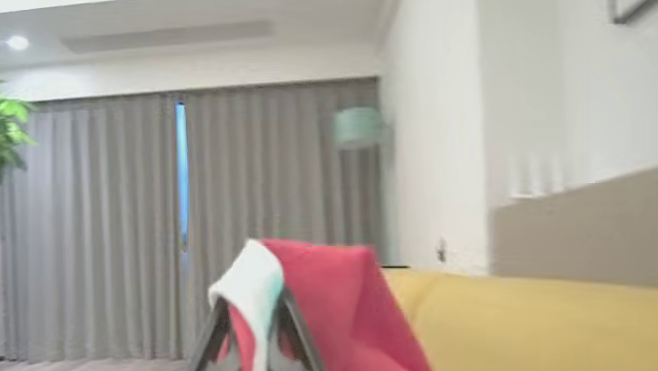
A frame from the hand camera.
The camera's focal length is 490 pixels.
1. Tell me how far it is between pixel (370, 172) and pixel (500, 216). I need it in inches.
80.2 inches.
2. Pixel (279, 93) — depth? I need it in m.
3.734 metres.
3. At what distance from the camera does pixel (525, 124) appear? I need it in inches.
70.4 inches.
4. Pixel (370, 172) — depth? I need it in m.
3.692 metres.
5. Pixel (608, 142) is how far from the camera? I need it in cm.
158.4 centimetres.
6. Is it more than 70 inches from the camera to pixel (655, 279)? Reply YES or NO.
NO.
